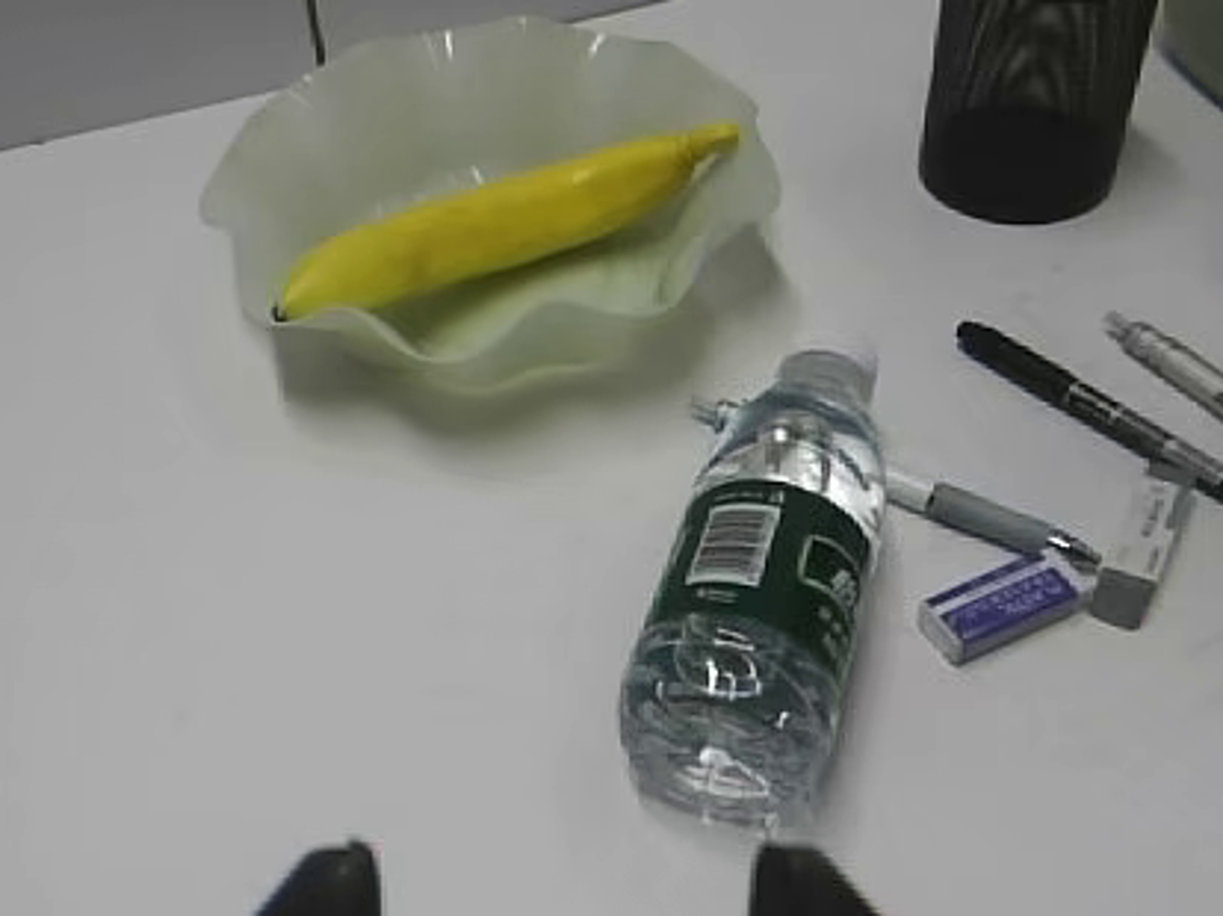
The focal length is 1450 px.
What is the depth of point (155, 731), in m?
0.443
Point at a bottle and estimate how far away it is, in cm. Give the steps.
Pixel: (760, 601)
Opposite edges: (665, 565), (865, 609)
Apparent size = √((865 − 665)² + (609 − 565)²) = 205 px
True size ≈ 5.7 cm
Distance from the camera = focal length × true size / apparent size = 1450 × 5.7 / 205 = 40.3 cm
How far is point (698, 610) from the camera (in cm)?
39.0
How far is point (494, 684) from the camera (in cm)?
44.6
